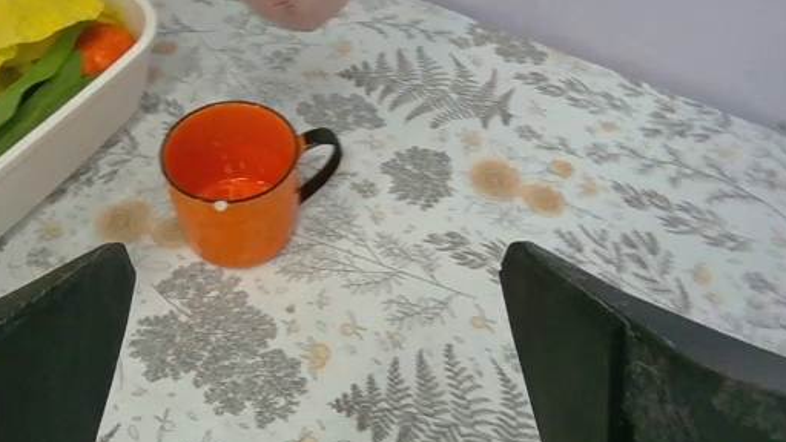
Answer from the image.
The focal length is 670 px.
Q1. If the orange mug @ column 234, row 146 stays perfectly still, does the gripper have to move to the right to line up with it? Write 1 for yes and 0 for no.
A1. 0

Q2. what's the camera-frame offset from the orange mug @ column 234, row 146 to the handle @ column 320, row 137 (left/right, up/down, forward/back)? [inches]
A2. 2.5 inches to the right, then 0.2 inches up, then 1.2 inches back

